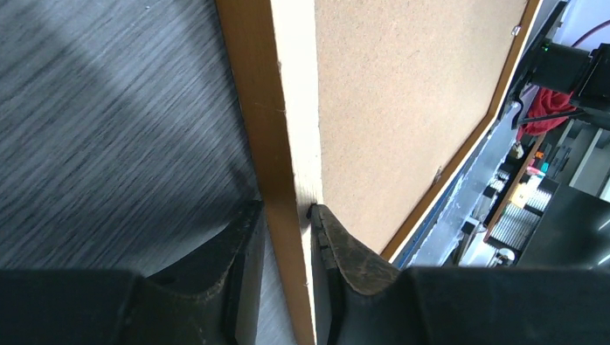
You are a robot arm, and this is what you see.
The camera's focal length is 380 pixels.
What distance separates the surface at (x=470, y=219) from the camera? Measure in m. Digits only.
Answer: 0.984
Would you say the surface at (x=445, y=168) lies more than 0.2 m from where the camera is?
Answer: Yes
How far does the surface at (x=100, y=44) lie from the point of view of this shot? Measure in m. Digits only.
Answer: 0.075
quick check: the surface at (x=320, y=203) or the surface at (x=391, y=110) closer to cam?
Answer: surface at (x=320, y=203)
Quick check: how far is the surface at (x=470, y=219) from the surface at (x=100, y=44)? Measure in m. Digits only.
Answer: 1.032
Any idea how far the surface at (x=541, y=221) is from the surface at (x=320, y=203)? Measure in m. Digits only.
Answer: 3.930
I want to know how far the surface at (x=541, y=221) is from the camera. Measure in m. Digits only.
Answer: 3.444
